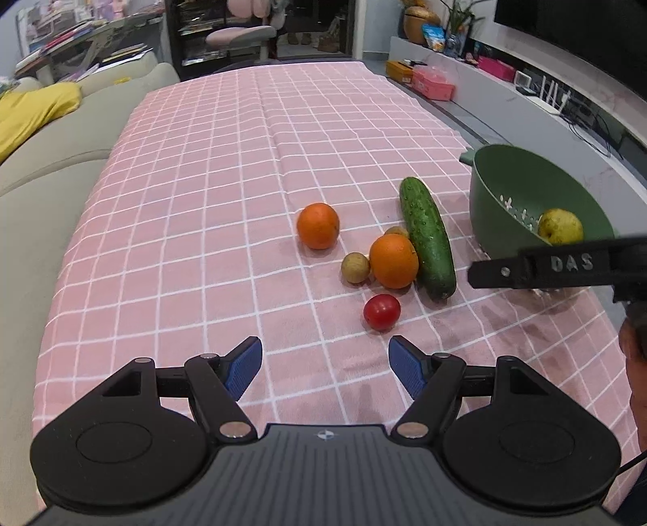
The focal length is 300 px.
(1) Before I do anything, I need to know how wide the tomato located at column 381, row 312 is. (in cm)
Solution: 2.8 cm
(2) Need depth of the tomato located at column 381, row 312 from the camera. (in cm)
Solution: 22.7 cm
